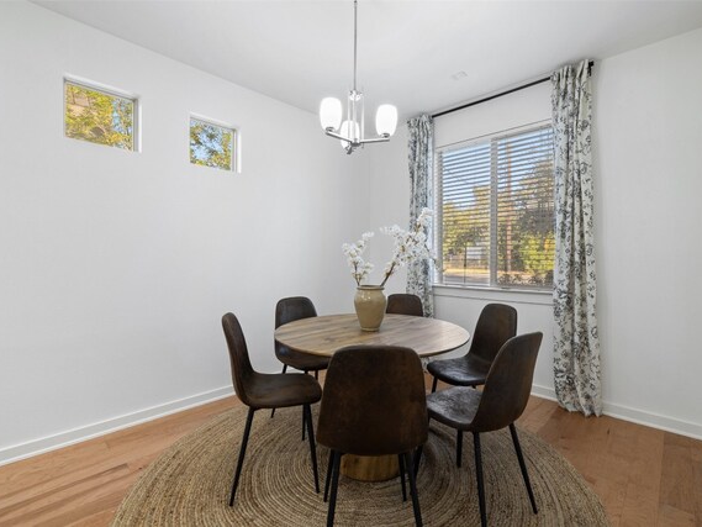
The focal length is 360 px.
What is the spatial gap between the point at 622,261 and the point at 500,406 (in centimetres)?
193

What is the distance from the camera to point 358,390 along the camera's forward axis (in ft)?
4.46

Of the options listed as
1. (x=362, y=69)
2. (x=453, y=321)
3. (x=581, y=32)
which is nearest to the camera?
(x=581, y=32)

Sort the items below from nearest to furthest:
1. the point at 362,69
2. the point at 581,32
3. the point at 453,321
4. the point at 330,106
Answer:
1. the point at 330,106
2. the point at 581,32
3. the point at 362,69
4. the point at 453,321

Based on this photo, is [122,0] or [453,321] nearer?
[122,0]

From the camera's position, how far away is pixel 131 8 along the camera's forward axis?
2298mm

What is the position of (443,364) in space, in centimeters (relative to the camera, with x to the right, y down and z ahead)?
(63, 68, 242)

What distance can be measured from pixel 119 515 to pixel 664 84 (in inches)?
165

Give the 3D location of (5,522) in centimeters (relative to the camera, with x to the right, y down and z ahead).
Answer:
(-159, 120, 171)

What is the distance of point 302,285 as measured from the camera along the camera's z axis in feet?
12.5

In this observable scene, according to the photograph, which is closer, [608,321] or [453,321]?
[608,321]

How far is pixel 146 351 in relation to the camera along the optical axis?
9.14ft

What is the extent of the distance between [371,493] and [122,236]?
7.79 ft

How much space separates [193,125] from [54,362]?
6.65ft

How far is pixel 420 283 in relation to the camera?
389 cm

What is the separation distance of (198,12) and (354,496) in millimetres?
2992

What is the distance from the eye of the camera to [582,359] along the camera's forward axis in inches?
109

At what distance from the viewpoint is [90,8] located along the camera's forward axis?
2.31 m

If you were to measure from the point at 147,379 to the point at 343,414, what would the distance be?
209cm

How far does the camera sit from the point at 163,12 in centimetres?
234

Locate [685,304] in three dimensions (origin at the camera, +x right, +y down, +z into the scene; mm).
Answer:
(2314, 282, 2431)

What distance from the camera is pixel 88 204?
2504mm

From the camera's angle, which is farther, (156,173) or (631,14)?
(156,173)
